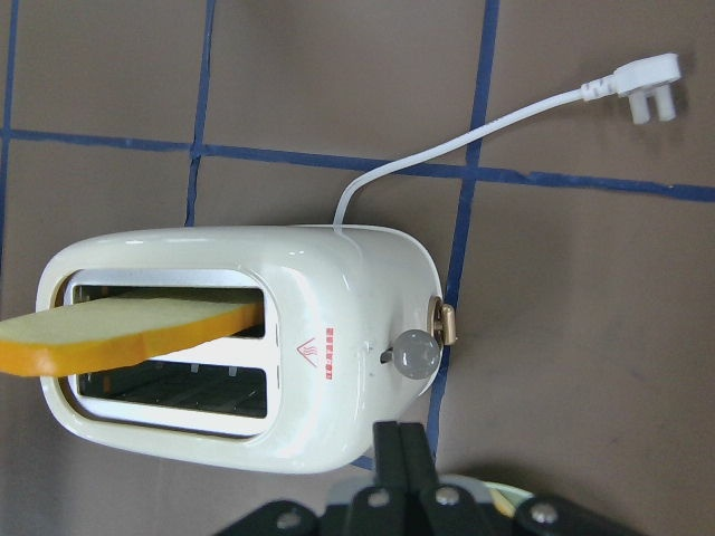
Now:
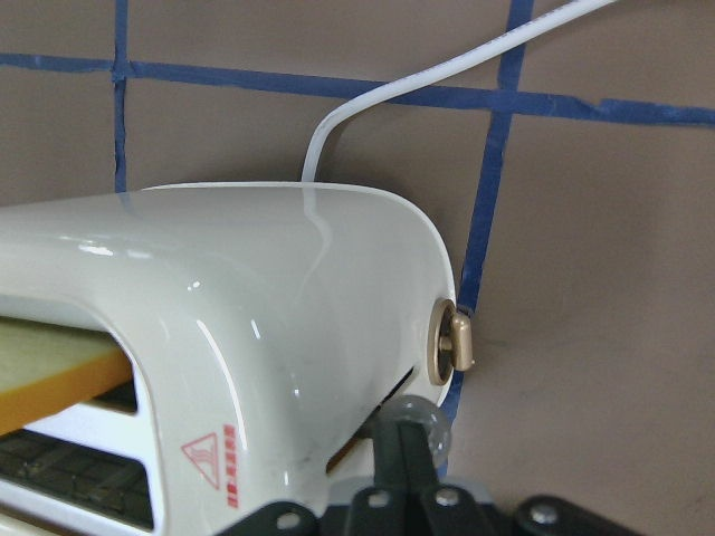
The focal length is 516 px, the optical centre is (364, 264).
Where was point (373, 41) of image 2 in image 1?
[384, 134]
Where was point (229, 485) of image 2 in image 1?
[327, 365]
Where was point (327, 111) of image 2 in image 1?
[352, 178]
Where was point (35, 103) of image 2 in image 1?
[121, 172]
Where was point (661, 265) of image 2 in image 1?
[574, 275]
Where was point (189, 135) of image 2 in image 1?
[247, 196]
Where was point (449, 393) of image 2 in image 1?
[438, 375]
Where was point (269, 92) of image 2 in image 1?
[310, 166]
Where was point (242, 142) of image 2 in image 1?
[288, 200]
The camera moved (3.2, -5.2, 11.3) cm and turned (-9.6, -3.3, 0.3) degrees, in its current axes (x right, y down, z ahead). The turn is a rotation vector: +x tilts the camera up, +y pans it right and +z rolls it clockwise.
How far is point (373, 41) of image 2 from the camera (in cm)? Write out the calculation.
In image 1: (384, 134)
Lens distortion: small
Corrected for the turn = (384, 134) rotated by (9.6, 3.3, -0.3) degrees = (415, 36)
Shift in x = 415 - 373 = 42 px
Pixels from centre = 415 - 364 = 51 px
Depth = (focal length * move right - pixels from centre * move ahead) / shift = (516 * 3.2 - 51 * 11.3) / 42 = (1651.2 - 576.3) / 42 = 1074.9 / 42 = 25.6 cm
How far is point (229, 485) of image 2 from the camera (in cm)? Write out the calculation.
In image 1: (327, 365)
Lens distortion: small
Corrected for the turn = (327, 365) rotated by (9.6, 3.3, -0.3) degrees = (358, 277)
Shift in y = 277 - 485 = -208 px
Pixels from centre = 277 - 264 = 13 px
Depth = (focal length * move down - pixels from centre * move ahead) / shift = (516 * (-5.2) - 13 * 11.3) / (-208) = (-2683.2 - 146.9) / (-208) = -2830.1 / (-208) = 13.6 cm
